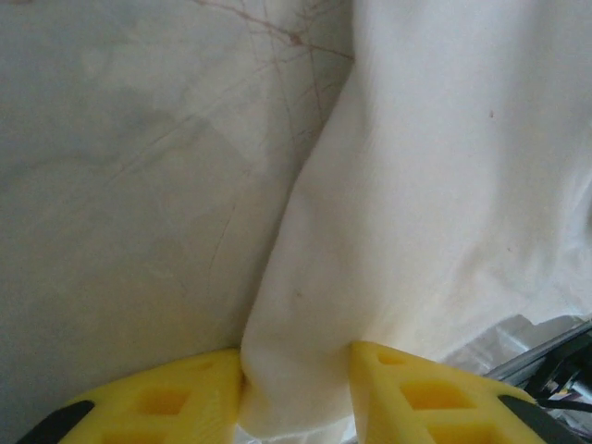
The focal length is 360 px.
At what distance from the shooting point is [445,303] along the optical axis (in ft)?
0.410

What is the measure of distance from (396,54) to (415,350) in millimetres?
100

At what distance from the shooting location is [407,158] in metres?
0.078

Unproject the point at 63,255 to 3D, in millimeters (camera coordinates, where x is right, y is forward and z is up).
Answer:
(-33, 53, -5)

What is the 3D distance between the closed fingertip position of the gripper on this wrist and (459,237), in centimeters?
6.1

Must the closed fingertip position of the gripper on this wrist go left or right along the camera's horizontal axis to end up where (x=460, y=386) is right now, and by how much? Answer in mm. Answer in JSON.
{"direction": "right", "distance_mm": 30}

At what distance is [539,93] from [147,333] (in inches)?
4.61

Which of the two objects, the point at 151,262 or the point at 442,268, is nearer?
the point at 151,262

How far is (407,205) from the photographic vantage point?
0.084 metres

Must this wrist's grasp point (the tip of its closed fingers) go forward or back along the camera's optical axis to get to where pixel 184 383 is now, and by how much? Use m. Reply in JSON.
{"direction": "back", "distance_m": 0.023}

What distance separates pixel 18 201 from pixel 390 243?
0.229 ft

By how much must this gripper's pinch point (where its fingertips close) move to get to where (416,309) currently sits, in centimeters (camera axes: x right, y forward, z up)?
(3.7, 1.7, 0.9)

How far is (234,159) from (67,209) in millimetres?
25

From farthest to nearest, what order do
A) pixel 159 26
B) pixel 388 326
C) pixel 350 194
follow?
pixel 388 326
pixel 350 194
pixel 159 26

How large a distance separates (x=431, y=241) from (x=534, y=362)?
0.966 ft

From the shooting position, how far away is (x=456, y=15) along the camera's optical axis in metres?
0.071

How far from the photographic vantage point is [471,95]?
0.083 metres

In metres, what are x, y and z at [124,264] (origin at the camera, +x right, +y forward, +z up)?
(-0.027, 0.059, -0.007)

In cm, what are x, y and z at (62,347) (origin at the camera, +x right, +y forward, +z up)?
(-3.8, 6.0, -2.1)

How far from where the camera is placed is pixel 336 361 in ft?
0.284

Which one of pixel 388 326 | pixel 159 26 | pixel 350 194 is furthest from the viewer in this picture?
pixel 388 326

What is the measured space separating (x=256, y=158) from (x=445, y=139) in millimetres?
49

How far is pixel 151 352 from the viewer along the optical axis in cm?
7.1

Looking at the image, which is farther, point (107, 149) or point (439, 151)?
point (439, 151)

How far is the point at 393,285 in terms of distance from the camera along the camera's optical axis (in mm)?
91

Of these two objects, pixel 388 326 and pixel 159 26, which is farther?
pixel 388 326

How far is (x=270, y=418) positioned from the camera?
82 millimetres
